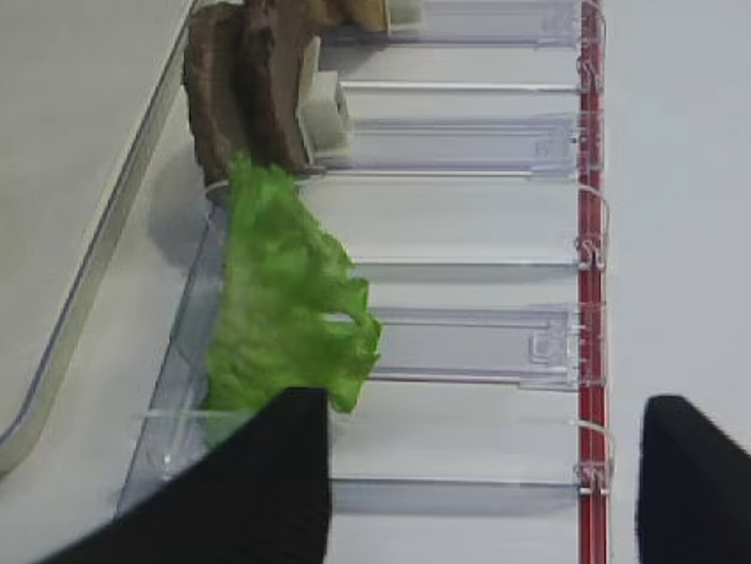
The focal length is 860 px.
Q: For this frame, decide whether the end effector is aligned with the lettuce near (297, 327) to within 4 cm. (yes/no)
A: No.
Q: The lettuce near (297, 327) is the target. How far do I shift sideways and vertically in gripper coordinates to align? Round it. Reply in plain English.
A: To line the gripper up with the lettuce near (297, 327) in its own frame, it should move 0.07 m to the left and 0.07 m down.
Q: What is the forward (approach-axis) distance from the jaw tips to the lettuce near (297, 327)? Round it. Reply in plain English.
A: The forward distance from the fingertips along the approach axis to the lettuce near (297, 327) is 0.18 m.
